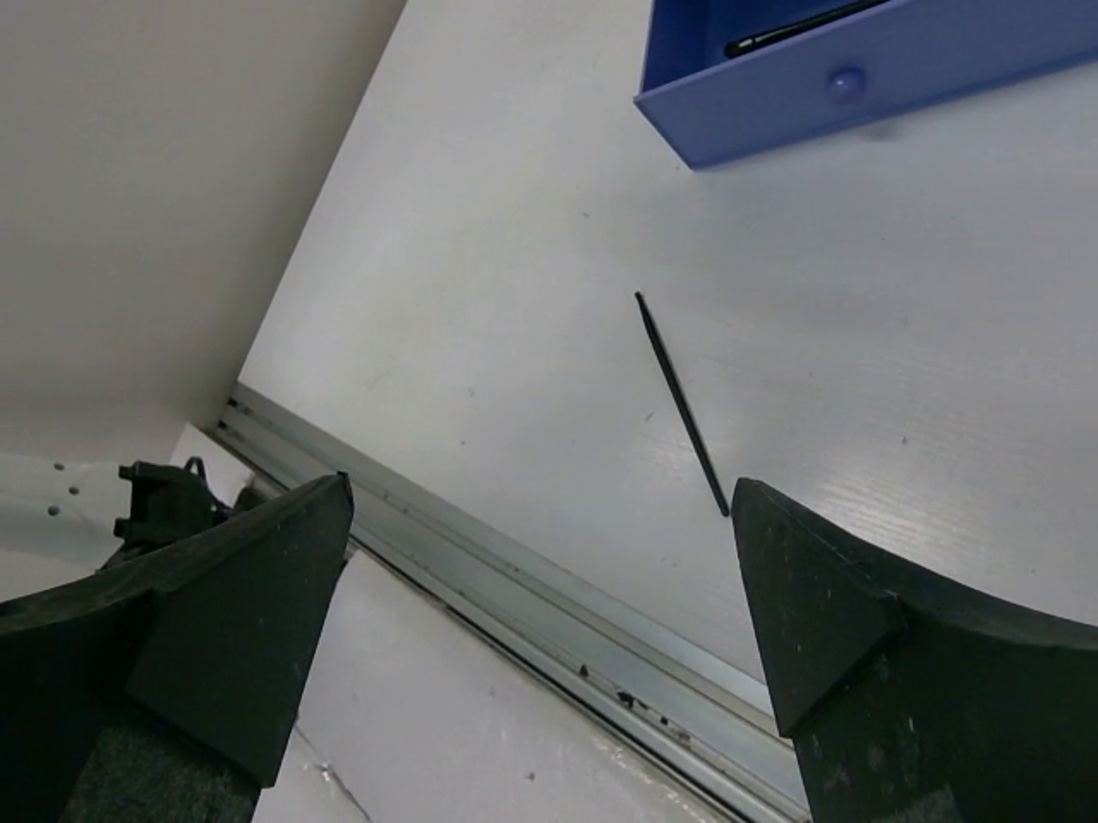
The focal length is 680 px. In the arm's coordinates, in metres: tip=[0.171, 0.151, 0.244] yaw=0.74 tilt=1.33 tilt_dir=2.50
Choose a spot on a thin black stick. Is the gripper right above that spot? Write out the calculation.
Thin black stick: at (645, 316)
Spot straight below the gripper: (851, 598)
Gap right in the picture ~ -0.100 m
Gap up in the picture ~ 0.184 m
Picture right, in the arm's axes = (cos(yaw), sin(yaw)) = (cos(0.74), sin(0.74)) = (0.738, 0.674)
Picture up, in the arm's axes = (-sin(yaw), cos(yaw)) = (-0.674, 0.738)
Move = gap right * picture right + gap up * picture up = -0.100 * (0.738, 0.674) + 0.184 * (-0.674, 0.738) = (-0.198, 0.068) m
Goal = tip + move = (0.171, 0.151) + (-0.198, 0.068) = (-0.027, 0.219) m
Distance to move = sqrt((-0.198)**2 + 0.068**2) = 0.209 m
Lined up (within 0.02 m)? 0.209 >= 0.02, so no
